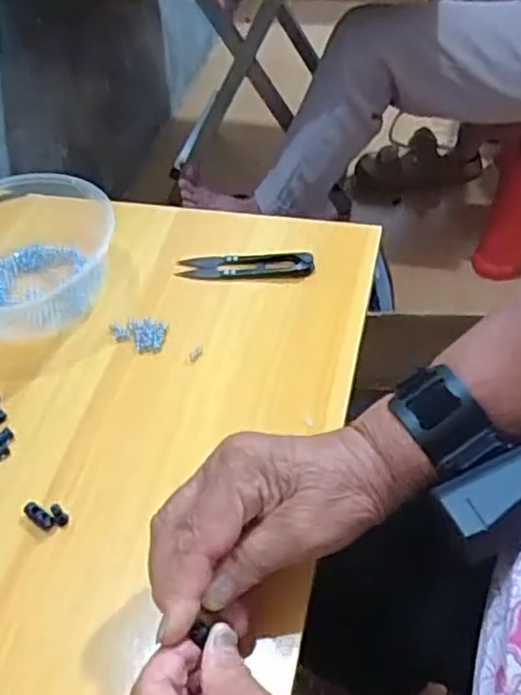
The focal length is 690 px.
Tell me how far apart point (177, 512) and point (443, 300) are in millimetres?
934

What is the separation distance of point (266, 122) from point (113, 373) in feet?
3.815

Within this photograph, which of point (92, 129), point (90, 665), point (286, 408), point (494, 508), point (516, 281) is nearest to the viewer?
point (494, 508)

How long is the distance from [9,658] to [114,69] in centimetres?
113.0

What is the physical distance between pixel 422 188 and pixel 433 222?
76mm

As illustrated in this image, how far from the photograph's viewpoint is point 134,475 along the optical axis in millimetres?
419

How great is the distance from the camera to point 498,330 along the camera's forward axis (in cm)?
34.3

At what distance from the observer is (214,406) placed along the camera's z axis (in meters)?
0.453

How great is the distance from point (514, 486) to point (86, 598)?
0.734 ft

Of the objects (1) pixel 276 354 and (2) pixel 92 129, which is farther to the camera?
(2) pixel 92 129

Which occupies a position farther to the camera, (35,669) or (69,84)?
(69,84)

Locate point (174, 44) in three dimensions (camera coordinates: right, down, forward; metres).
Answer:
(-0.188, -0.665, 1.503)

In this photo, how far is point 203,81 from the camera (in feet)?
5.026

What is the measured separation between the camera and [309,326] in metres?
0.493

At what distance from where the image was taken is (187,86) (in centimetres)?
163.3

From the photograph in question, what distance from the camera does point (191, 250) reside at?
530mm

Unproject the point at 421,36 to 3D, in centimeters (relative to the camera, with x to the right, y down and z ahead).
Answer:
(22.5, -43.5, 95.5)

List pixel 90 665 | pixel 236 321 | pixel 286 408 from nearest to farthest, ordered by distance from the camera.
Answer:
pixel 90 665 → pixel 286 408 → pixel 236 321

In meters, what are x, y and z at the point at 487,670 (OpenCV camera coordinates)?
(0.100, 0.142, 0.305)

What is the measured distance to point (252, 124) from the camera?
4.895ft

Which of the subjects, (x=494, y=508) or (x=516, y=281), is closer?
(x=494, y=508)

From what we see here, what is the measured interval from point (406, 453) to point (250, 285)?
0.213 meters

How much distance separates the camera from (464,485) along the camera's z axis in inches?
12.48
